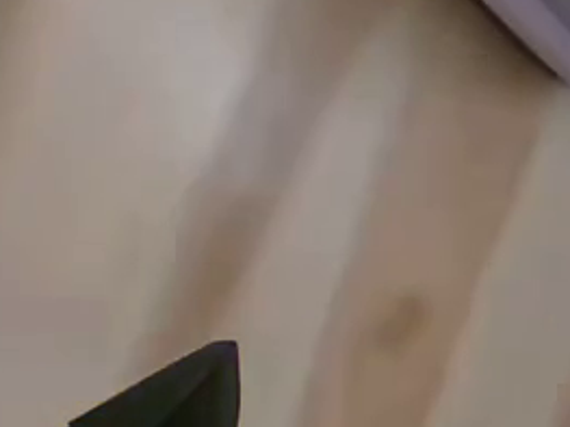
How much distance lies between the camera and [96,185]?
0.561 ft

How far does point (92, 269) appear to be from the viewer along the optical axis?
17.2 cm

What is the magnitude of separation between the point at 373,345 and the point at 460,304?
0.03m

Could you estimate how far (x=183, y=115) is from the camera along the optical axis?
175mm

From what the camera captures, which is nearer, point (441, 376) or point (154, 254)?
point (154, 254)

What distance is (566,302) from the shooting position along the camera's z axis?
0.21 metres

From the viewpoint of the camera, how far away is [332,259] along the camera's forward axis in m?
0.19

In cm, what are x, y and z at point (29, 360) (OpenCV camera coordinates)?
(-5.9, 3.5, 17.0)

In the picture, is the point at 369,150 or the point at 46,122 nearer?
the point at 46,122

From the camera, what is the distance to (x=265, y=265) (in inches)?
7.23

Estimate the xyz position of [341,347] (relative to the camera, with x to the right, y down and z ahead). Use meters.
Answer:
(0.016, 0.037, 0.191)

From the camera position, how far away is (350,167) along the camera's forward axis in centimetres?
18.8

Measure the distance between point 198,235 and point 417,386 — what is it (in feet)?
0.25

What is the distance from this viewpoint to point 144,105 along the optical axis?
0.567ft

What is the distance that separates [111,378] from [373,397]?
0.07 meters

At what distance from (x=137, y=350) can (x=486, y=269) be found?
101 millimetres

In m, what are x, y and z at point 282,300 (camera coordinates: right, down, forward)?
(0.000, 0.023, 0.186)

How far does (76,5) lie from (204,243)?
2.46 inches

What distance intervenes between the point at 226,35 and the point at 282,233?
0.05 m

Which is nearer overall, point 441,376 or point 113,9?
point 113,9

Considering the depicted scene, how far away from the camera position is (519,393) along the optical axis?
20.9cm
